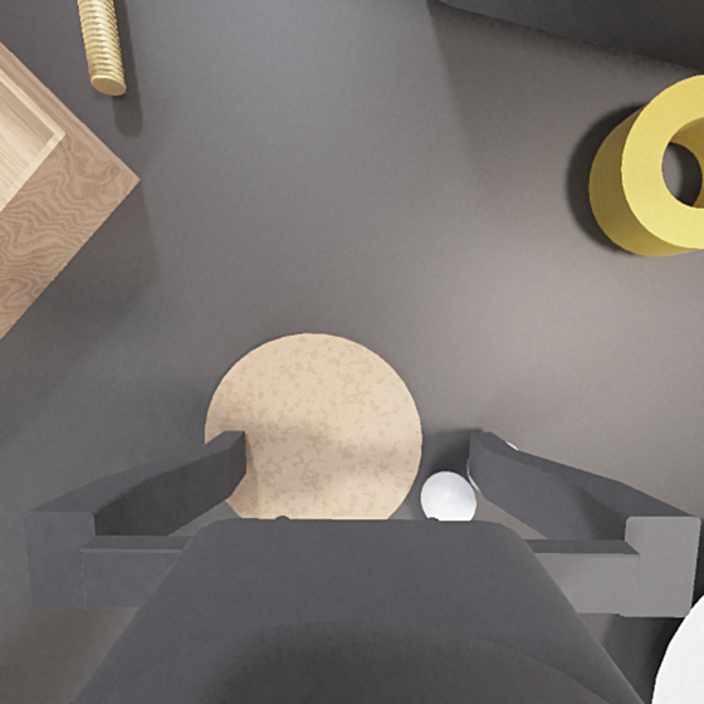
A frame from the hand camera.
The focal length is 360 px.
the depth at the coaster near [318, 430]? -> About 15.9 cm from the camera.
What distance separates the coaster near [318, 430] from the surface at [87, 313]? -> Just about 11.5 cm.
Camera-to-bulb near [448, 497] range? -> It's roughly 14.3 cm from the lens.
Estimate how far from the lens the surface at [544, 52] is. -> 14.5 cm from the camera.
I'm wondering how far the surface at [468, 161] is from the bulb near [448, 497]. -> roughly 13.7 cm
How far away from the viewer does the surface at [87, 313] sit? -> Somewhere near 16.0 cm.
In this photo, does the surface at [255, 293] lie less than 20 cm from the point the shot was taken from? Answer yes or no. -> Yes.
